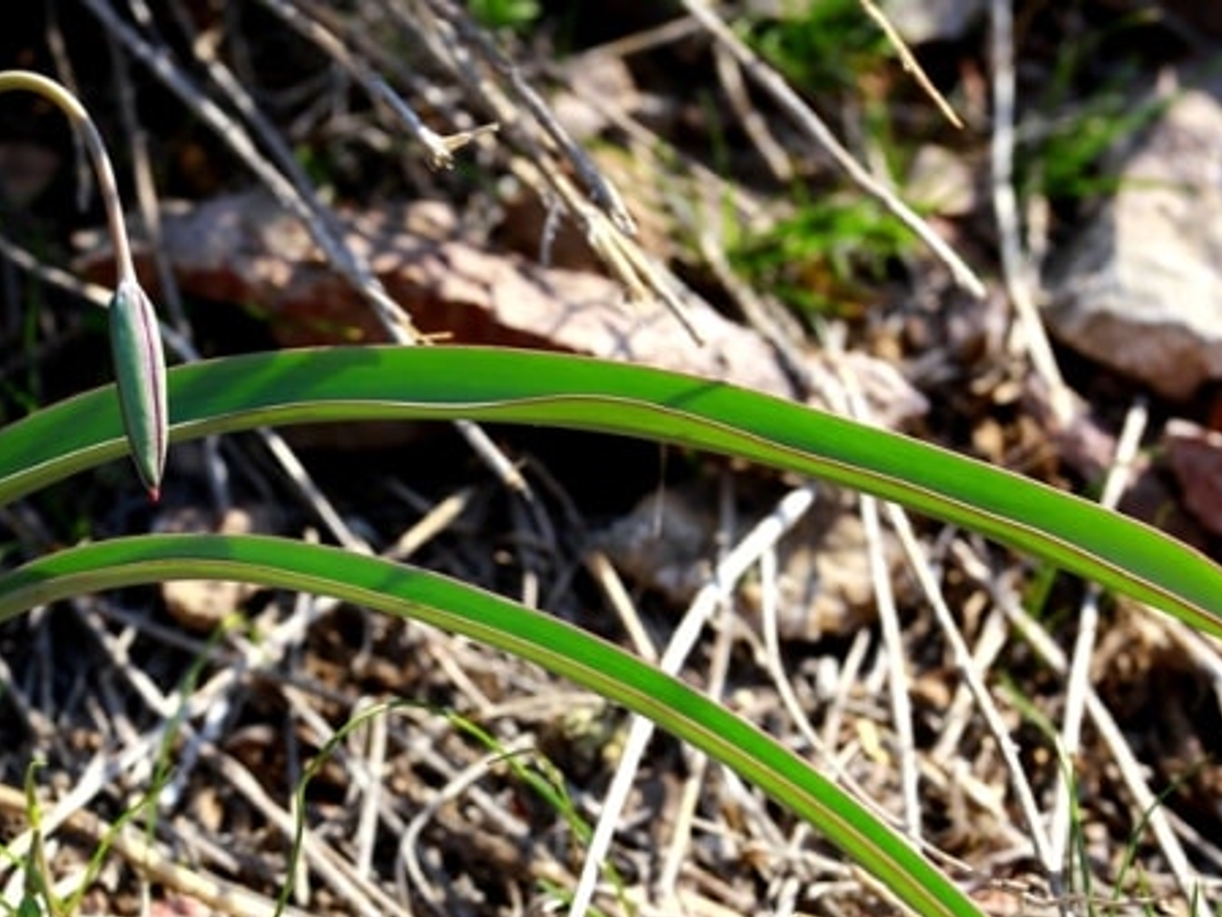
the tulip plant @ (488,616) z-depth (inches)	12.6
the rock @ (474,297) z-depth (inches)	17.2
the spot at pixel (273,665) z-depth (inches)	16.4
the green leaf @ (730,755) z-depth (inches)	12.4
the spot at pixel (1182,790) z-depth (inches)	16.7
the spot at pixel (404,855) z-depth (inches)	15.5
